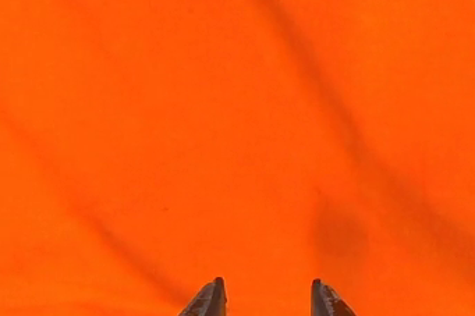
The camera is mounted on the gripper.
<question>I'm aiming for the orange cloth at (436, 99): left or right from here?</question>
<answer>Right.</answer>
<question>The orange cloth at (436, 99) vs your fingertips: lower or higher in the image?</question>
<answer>Higher.</answer>
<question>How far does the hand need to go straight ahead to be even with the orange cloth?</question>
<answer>8.2 centimetres.</answer>
